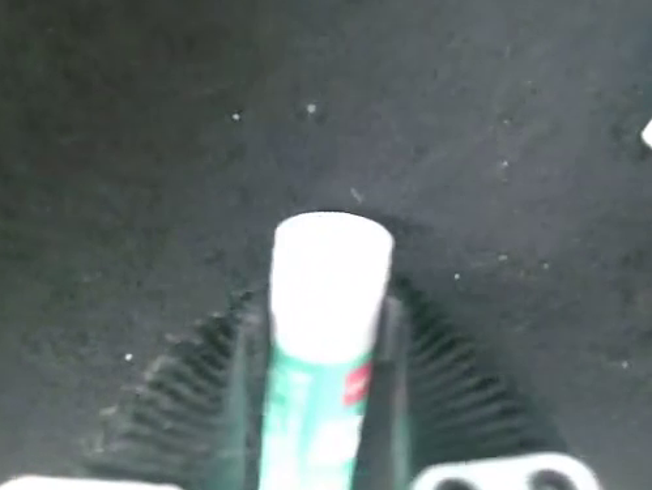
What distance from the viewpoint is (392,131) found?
0.376ft

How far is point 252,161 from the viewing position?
11.8cm

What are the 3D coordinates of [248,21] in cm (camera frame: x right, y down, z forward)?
(-1.4, -4.1, 10.7)

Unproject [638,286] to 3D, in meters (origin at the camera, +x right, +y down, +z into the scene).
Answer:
(0.068, 0.009, 0.127)

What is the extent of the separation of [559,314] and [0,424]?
0.435ft

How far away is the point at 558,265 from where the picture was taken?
0.126 meters

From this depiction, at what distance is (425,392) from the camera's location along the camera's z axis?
0.320 ft

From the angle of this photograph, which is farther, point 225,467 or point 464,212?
point 464,212

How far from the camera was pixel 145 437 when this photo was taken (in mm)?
89

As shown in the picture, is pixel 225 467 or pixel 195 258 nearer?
pixel 225 467

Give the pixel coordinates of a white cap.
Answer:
(328, 268)

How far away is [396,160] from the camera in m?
0.117

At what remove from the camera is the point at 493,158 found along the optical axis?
0.116 m

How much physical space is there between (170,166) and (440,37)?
0.058 m

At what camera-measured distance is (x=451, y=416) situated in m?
0.092

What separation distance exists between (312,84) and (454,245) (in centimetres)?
4.4

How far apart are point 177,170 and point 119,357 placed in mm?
47
